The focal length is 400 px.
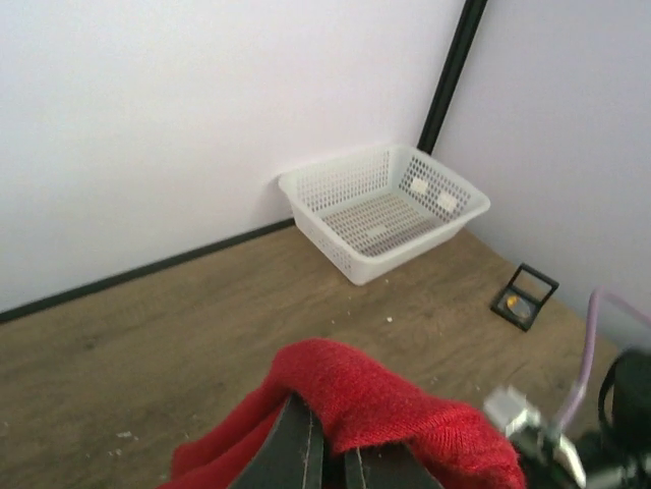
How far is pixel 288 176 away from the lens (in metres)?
0.742

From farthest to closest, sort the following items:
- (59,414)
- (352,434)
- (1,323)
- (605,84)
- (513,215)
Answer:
1. (513,215)
2. (605,84)
3. (1,323)
4. (59,414)
5. (352,434)

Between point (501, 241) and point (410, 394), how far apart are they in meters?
0.889

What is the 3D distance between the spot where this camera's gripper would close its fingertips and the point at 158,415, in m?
0.484

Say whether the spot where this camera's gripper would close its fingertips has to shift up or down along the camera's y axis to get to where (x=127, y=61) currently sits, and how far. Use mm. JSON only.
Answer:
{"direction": "up", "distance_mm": 262}

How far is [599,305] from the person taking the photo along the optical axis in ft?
2.480

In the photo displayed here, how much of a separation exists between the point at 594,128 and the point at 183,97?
67.0 centimetres

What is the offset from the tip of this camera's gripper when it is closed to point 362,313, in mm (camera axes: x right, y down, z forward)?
(54, 73, 567)

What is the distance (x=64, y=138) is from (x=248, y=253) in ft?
1.085

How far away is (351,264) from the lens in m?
0.650

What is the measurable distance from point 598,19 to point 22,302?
3.276 feet

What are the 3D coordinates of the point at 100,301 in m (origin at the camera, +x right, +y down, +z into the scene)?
(-0.350, 0.081, 0.603)

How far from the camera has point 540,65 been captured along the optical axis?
715 millimetres

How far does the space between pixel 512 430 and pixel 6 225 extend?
62.9 centimetres

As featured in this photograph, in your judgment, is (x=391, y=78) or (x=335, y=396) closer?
(x=335, y=396)

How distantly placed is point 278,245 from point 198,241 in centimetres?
14.6

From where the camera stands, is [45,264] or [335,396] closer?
[335,396]

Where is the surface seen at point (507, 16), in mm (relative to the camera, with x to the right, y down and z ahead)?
(330, -430, 734)

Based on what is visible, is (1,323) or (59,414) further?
(1,323)

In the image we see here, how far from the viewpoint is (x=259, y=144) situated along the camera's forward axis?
0.681 metres

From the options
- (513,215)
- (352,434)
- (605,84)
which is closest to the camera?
(352,434)

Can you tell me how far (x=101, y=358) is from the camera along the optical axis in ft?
1.759

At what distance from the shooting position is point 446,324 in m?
0.670

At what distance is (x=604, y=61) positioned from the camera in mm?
638

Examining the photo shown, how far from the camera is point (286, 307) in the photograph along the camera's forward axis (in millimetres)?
648

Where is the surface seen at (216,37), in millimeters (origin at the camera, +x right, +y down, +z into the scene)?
(-151, -280, 526)

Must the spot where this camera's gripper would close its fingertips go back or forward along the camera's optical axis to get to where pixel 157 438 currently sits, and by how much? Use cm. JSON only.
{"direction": "forward", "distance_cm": 37.8}
